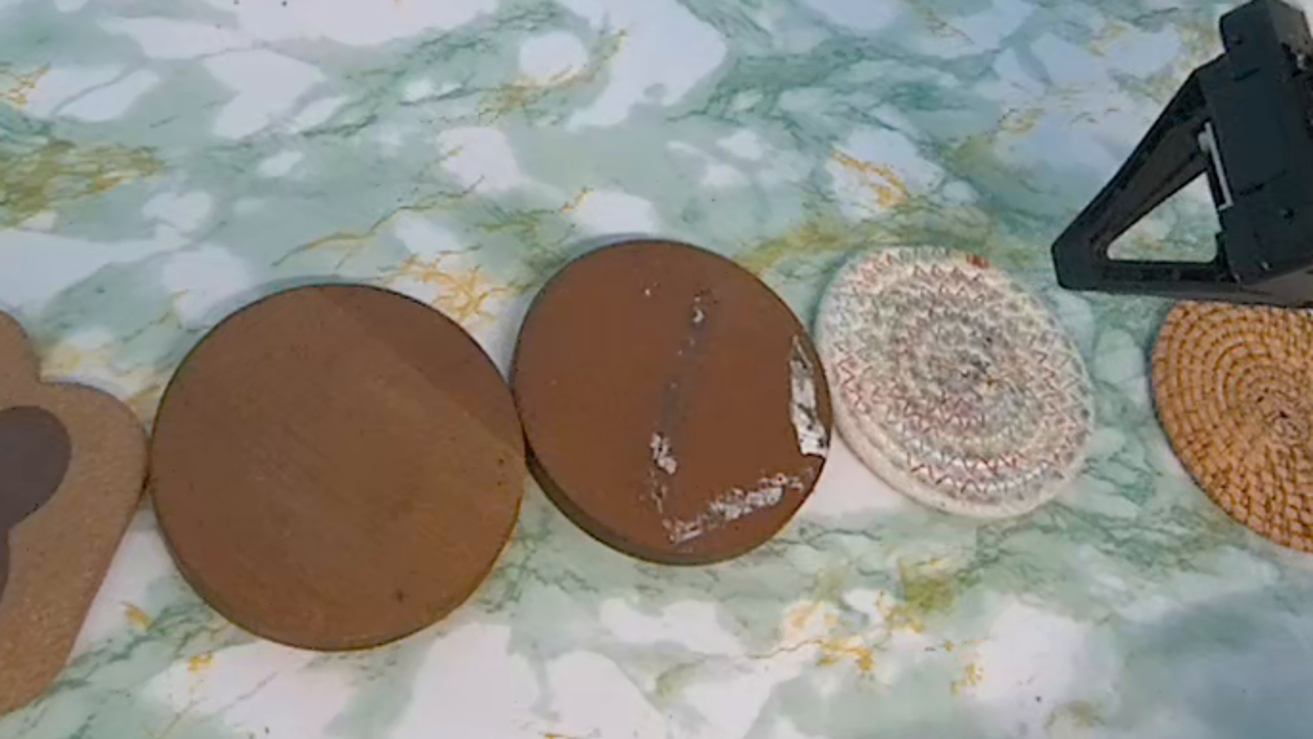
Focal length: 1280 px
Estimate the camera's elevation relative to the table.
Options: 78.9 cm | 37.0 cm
37.0 cm
